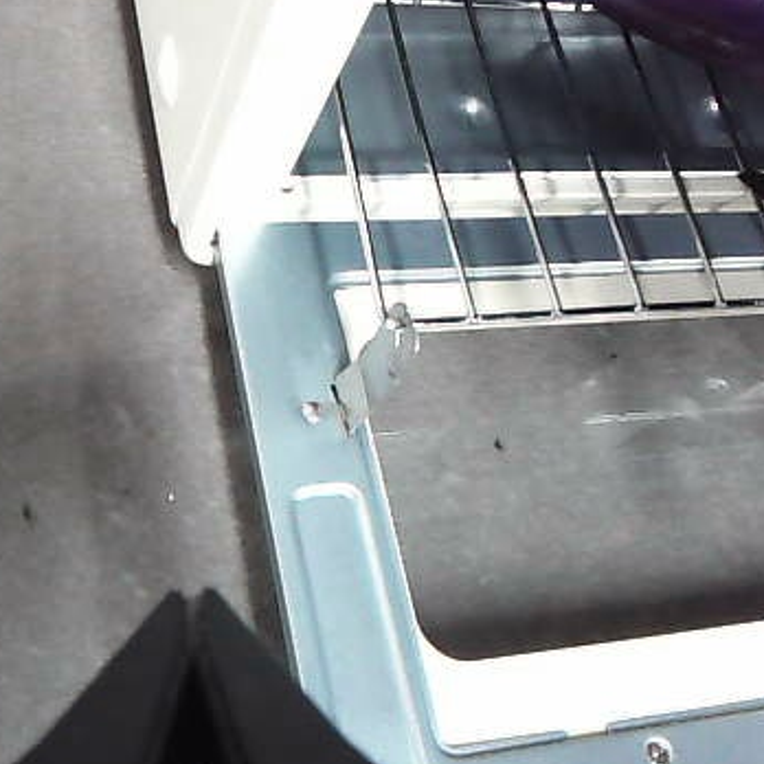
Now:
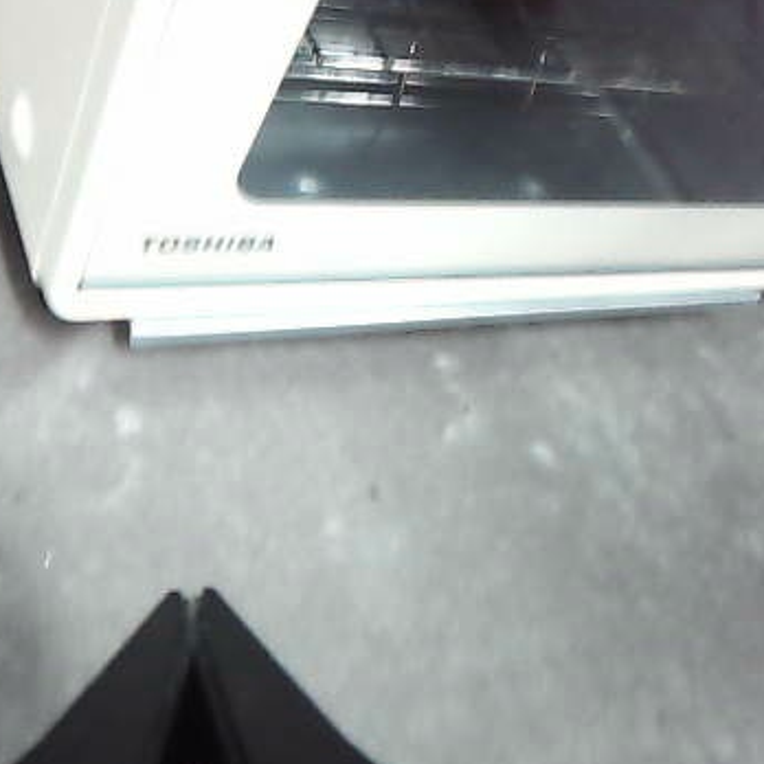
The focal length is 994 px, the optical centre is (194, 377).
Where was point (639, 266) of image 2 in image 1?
out of view
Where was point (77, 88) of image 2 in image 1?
[222, 58]
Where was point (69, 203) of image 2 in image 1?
[209, 165]
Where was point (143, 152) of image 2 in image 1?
[284, 126]
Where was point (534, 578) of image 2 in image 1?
[655, 543]
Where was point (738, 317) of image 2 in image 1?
out of view
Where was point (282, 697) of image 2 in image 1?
on the gripper
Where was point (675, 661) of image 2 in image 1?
out of view
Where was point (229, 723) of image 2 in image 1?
on the gripper
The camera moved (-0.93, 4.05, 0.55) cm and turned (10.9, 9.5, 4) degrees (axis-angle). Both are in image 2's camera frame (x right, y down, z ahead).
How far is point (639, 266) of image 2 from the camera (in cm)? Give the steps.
In image 1: out of view, so can't triangulate
Depth by eye ≈ 35.7 cm
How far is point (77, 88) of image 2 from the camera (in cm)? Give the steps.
In image 1: (222, 58)
Lens distortion: small
With the camera's turn undone = (222, 58) rotated by (-10.9, -9.5, -4) degrees = (43, 259)
Disparity in y = 259 - 88 = 171 px
Pixels from centre = 259 - 377 = -118 px
Depth = (focal length · move down - pixels from centre · move ahead) / disparity = (994 · 4.05 - (-118) · 0.55) / 171 = (4025.7 - (-64.9)) / 171 = 4090.6 / 171 = 23.9 cm
